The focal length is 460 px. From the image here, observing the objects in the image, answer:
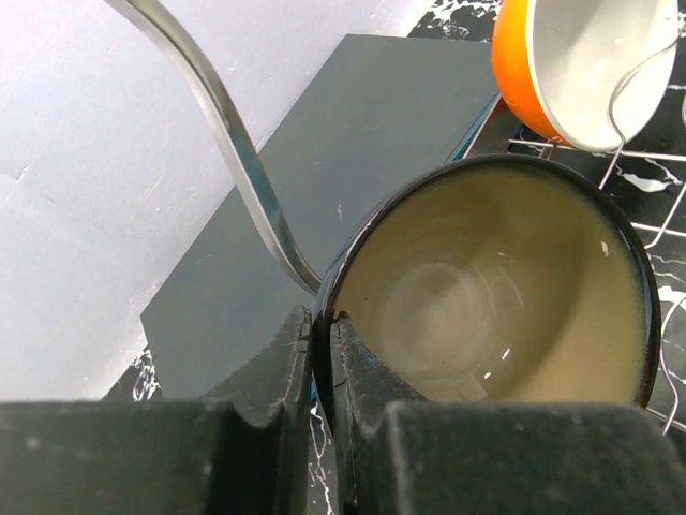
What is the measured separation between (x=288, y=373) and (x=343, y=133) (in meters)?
0.407

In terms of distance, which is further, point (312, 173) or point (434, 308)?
point (312, 173)

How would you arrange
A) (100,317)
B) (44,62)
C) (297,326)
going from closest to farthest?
(297,326), (44,62), (100,317)

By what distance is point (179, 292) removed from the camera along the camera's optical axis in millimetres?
540

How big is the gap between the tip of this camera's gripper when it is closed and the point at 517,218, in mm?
77

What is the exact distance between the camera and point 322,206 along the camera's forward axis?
1.430ft

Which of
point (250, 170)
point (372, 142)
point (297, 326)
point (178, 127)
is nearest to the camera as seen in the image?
point (297, 326)

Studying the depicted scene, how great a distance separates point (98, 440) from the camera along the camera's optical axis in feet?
0.103

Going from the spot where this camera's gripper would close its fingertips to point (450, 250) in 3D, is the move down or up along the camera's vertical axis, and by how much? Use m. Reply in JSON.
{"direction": "up", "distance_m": 0.022}

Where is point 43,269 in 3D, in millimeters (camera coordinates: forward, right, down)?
(558, -371, 15)

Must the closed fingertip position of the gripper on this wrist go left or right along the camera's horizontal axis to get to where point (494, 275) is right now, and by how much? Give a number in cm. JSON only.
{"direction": "right", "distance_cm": 6.4}

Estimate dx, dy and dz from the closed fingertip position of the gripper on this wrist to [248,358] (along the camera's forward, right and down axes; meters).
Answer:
(0.251, -0.076, 0.069)

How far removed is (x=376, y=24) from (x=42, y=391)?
669 millimetres

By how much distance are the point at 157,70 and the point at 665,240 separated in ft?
1.643

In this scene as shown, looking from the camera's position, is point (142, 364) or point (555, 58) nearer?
point (555, 58)

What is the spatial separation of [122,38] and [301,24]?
0.660ft

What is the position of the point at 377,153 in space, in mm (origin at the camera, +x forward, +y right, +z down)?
(416, 31, -92)

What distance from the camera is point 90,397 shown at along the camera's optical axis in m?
0.668

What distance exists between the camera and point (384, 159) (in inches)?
16.04

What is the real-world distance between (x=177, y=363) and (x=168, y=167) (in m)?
0.241

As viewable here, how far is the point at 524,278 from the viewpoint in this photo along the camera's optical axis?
0.176 m

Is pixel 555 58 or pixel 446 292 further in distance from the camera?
pixel 555 58

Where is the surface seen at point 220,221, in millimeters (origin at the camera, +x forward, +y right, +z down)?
(560, -149, -44)

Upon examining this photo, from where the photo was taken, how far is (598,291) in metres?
0.172

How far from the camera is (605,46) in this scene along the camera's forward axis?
280mm

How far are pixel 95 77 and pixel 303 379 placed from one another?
52.3cm

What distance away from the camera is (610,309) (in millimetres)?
171
